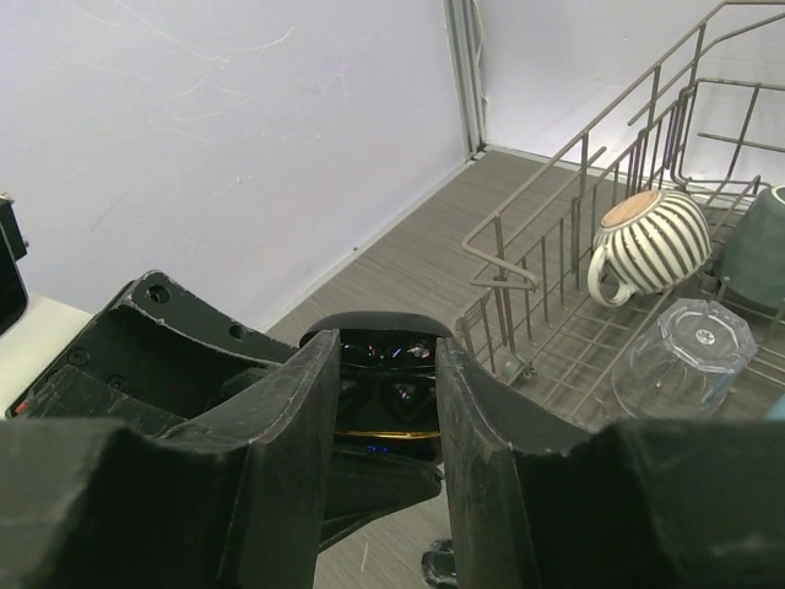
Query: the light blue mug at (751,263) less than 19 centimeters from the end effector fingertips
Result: No.
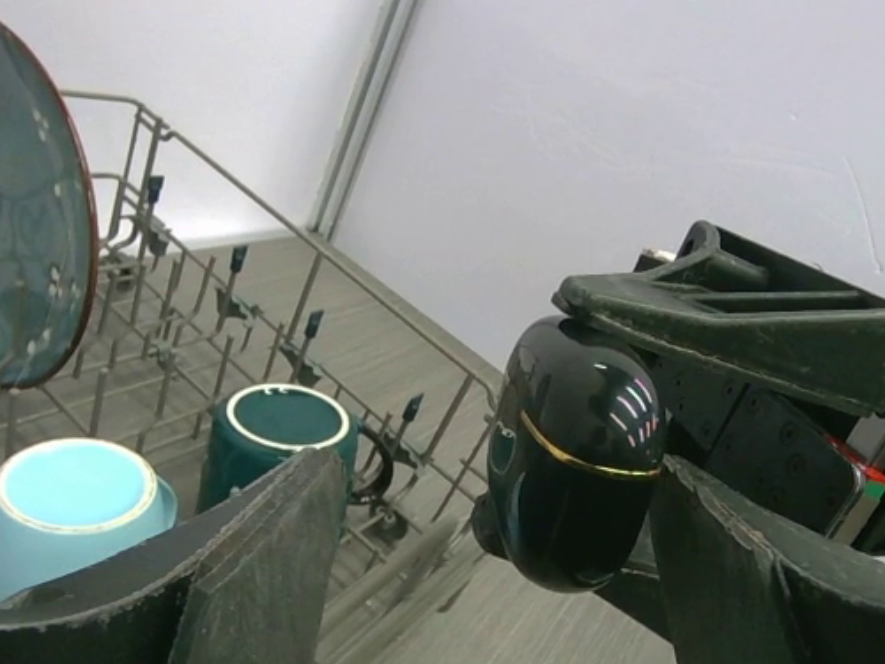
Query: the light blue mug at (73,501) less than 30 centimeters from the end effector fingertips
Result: Yes.
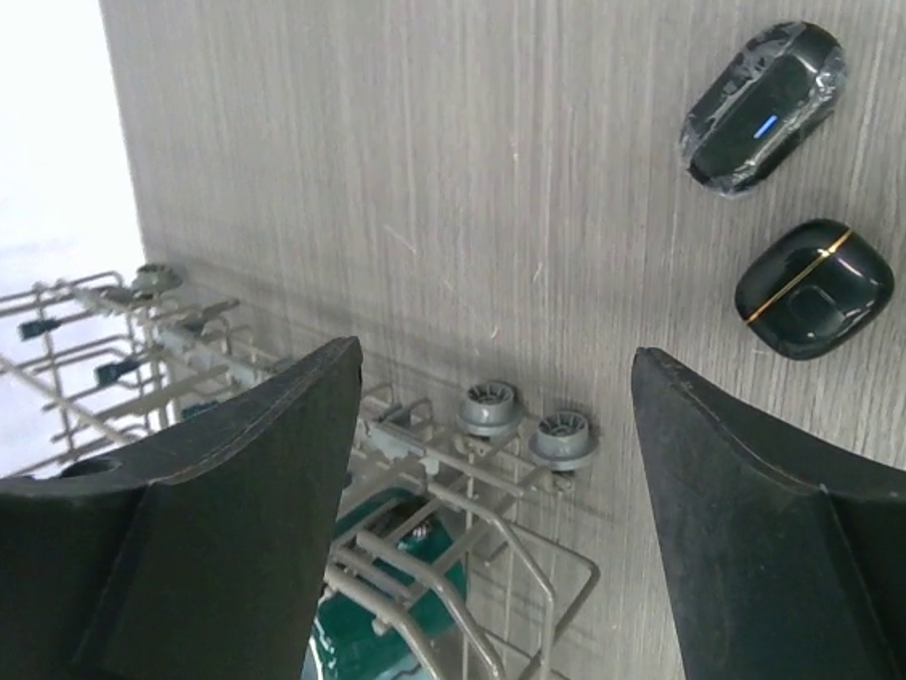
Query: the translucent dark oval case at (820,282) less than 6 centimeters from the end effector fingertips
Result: No.
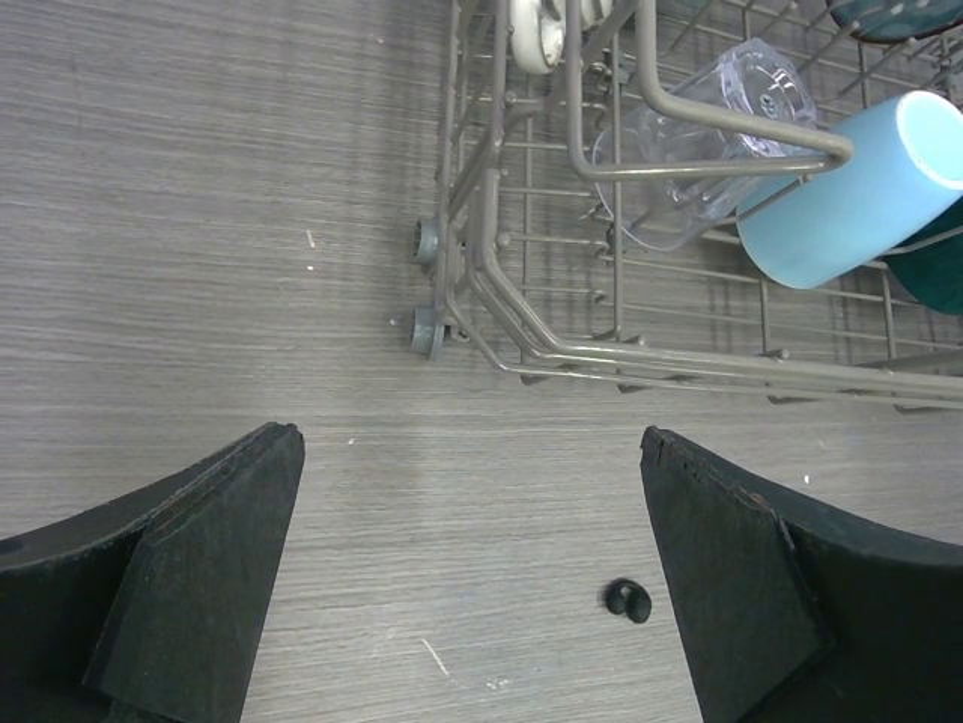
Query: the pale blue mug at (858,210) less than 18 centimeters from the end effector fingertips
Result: No.
